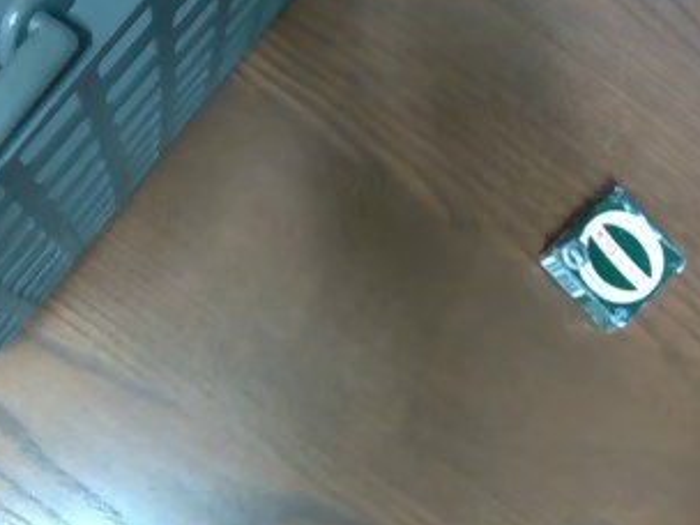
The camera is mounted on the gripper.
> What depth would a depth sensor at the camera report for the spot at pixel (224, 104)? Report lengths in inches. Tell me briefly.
Maybe 18.3 inches.
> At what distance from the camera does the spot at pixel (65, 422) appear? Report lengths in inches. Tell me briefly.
Somewhere near 16.3 inches.
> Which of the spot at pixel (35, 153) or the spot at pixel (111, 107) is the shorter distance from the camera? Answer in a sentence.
The spot at pixel (35, 153) is in front.
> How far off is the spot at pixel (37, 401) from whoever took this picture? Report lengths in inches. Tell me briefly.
Close to 16.3 inches.
